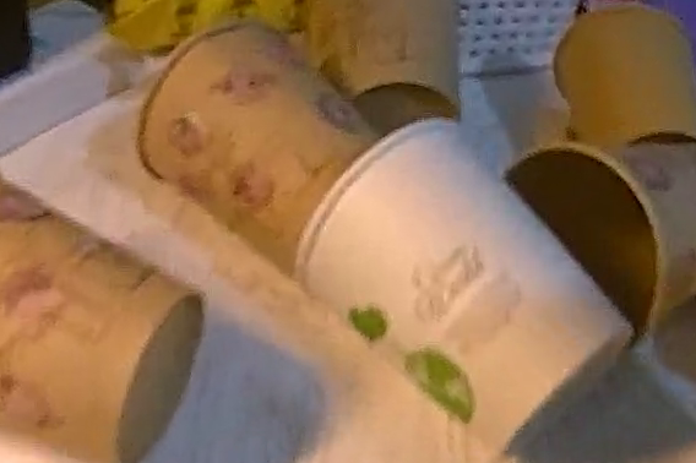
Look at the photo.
Left or right: which way does the brown paper cup at (37, 328) travel to reach the white cup at (418, 245) in this shot? right
Toward the brown paper cup at (37, 328), does the white cup at (418, 245) need to move up or down in the image? down
So the gripper opens to 100 mm. Is the white cup at (418, 245) narrow enough for it? Answer yes or no. yes
